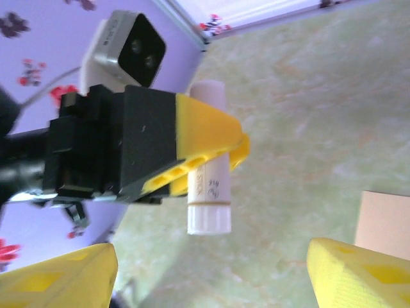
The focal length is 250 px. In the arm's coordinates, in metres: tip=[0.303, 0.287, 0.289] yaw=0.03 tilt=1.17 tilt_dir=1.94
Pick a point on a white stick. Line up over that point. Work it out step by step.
White stick: at (207, 193)
Where the gripper would land: (372, 299)
Error right in the image ≈ -0.017 m
Error up in the image ≈ 0.039 m
Image right, in the arm's axes = (cos(yaw), sin(yaw)) = (cos(0.03), sin(0.03)) = (1.000, 0.030)
Image up, in the arm's axes = (-sin(yaw), cos(yaw)) = (-0.030, 1.000)
Move = error right * image right + error up * image up = -0.017 * (1.000, 0.030) + 0.039 * (-0.030, 1.000) = (-0.018, 0.038) m
Target = tip + move = (0.303, 0.287) + (-0.018, 0.038) = (0.285, 0.325) m
Length of the move = sqrt((-0.018)^2 + 0.038^2) = 0.042 m
Already lined up (within 0.02 m)? 0.042 >= 0.02, so no
